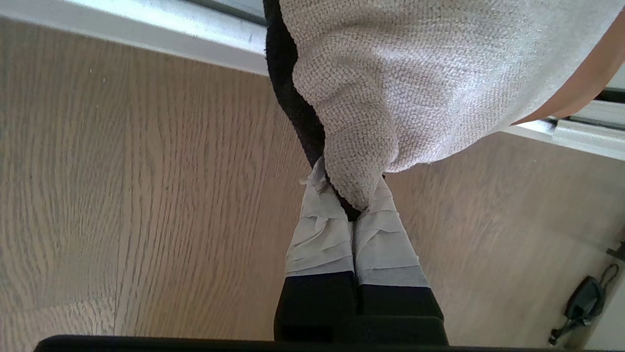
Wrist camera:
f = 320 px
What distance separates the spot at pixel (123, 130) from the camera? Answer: approximately 257 mm
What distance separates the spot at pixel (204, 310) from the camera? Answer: approximately 356 mm
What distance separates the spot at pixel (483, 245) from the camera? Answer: approximately 726 mm
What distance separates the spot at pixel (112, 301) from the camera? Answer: approximately 295 mm
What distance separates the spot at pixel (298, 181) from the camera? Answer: approximately 372 mm
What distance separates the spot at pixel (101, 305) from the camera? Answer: approximately 290 mm
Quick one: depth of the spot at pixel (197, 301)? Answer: approximately 348 mm
